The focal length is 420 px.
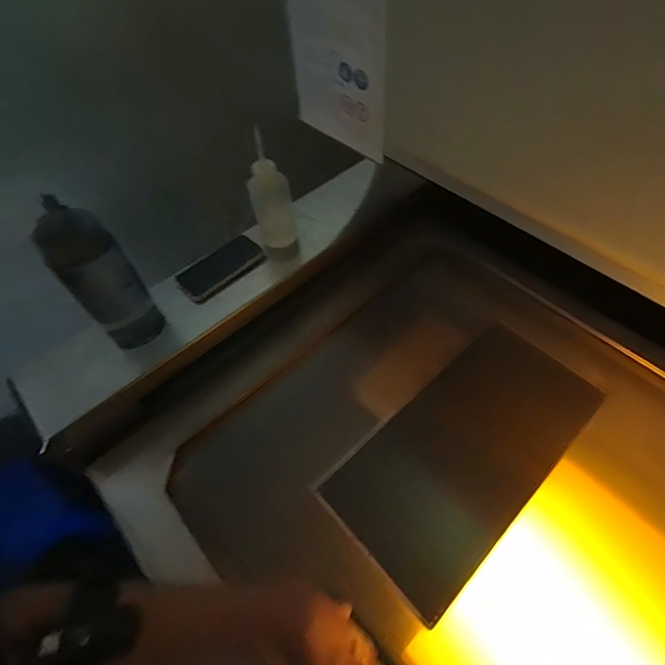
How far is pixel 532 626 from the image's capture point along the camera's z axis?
0.880 metres

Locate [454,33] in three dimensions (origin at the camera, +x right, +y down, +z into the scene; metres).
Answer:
(0.143, -0.351, 0.463)

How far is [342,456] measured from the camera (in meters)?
0.688

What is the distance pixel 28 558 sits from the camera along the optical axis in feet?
3.570

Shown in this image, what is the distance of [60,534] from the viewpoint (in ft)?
3.740

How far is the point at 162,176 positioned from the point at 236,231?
185 millimetres

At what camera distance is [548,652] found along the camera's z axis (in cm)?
84.2

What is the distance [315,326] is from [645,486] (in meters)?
0.734

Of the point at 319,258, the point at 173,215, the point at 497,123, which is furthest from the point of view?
the point at 319,258

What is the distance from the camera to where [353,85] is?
2.012ft

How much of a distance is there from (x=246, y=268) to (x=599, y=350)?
0.774 meters

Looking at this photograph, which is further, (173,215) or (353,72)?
(173,215)

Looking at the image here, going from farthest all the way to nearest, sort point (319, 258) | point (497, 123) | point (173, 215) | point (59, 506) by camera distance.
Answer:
point (59, 506) → point (319, 258) → point (173, 215) → point (497, 123)

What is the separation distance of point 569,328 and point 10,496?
1353mm

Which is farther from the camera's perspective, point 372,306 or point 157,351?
point 372,306

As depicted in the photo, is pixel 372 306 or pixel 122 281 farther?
pixel 372 306

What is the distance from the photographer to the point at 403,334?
90.0 centimetres

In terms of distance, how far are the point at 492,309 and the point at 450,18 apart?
631 millimetres

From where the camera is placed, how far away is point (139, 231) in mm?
706

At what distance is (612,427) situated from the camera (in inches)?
35.34

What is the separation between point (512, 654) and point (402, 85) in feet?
3.477

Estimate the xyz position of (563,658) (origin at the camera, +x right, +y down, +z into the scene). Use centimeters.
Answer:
(43.9, 61.2, 82.3)

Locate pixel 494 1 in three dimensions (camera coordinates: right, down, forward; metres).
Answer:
(0.168, -0.343, 0.405)
